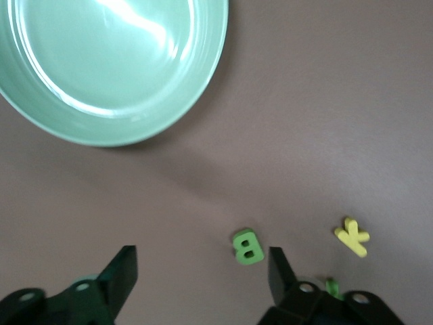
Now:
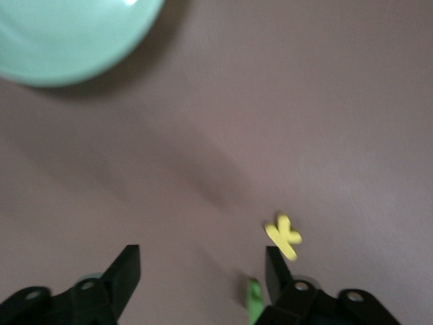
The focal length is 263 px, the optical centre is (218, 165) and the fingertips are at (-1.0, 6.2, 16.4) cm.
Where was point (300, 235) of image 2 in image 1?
[368, 235]
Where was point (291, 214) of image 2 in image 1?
[357, 218]
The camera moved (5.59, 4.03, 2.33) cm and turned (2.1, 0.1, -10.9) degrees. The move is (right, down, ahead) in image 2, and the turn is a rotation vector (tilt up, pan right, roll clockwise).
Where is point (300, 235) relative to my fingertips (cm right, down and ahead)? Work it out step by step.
Same point in image 1: (368, 235)
Lens distortion: small
With the camera's turn undone = (368, 235) rotated by (-2.1, -0.1, 10.9) degrees = (352, 273)
Disparity in x = 352 − 300 = 52 px
Pixels from centre = 352 − 218 = 134 px
Depth = (focal length × move right − pixels from centre × move ahead) / disparity = (263 × 5.59 − 134 × 2.33) / 52 = (1470.17 − 312.22) / 52 = 1157.95 / 52 = 22.3 cm
Right of the camera = (x − centre x) × depth / focal length = (300 − 218) × 22.3 / 263 = 7.0 cm
Down from the camera = (y − centre y) × depth / focal length = (235 − 165) × 22.3 / 263 = 5.9 cm
Offset = (right, down, depth) − fingertips = (7.0, 5.9, 22.3) − (-1.0, 6.2, 16.4) = (8.0, -0.3, 5.9) cm
Would closing now pinch that exact spot? no
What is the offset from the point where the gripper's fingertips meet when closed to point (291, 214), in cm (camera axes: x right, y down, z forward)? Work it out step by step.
Same point in image 1: (357, 218)
Lens distortion: small
With the camera's turn undone = (357, 218) rotated by (-2.1, -0.1, 10.9) degrees = (344, 254)
Disparity in x = 344 − 291 = 53 px
Pixels from centre = 344 − 218 = 126 px
Depth = (focal length × move right − pixels from centre × move ahead) / disparity = (263 × 5.59 − 126 × 2.33) / 53 = (1470.17 − 293.58) / 53 = 1176.59 / 53 = 22.2 cm
Right of the camera = (x − centre x) × depth / focal length = (291 − 218) × 22.2 / 263 = 6.2 cm
Down from the camera = (y − centre y) × depth / focal length = (214 − 165) × 22.2 / 263 = 4.1 cm
Offset = (right, down, depth) − fingertips = (6.2, 4.1, 22.2) − (-1.0, 6.2, 16.4) = (7.2, -2.1, 5.8) cm
Would closing now pinch that exact spot? no
